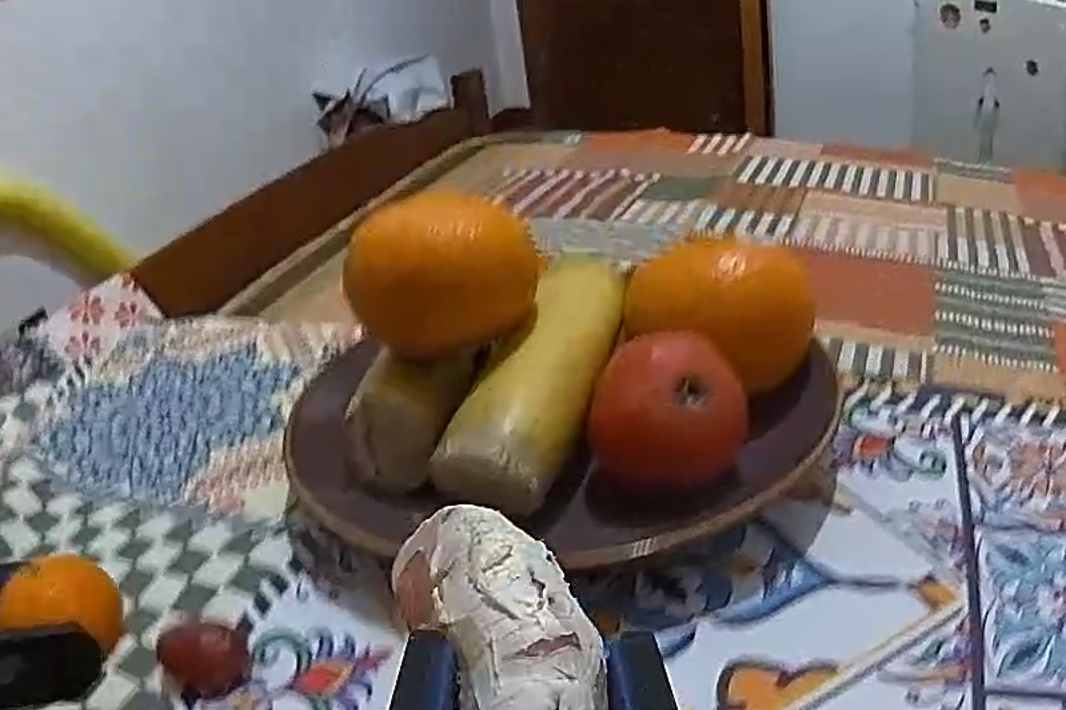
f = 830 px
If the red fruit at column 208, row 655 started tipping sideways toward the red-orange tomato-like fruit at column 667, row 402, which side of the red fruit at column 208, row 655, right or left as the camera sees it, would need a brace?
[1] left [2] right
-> 2
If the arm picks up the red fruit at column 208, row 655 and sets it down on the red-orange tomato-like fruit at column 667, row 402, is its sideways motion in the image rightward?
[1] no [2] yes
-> 2
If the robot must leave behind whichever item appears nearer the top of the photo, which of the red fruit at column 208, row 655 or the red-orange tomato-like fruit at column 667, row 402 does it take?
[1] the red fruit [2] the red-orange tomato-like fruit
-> 1
